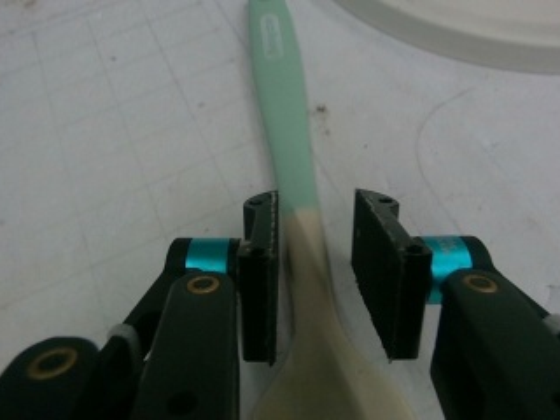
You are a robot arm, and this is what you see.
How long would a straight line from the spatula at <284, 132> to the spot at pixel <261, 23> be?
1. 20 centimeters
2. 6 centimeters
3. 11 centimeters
2

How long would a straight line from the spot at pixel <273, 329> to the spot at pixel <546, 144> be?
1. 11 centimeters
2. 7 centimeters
1

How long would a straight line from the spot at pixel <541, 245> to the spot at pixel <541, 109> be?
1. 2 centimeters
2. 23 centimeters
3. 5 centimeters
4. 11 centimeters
3

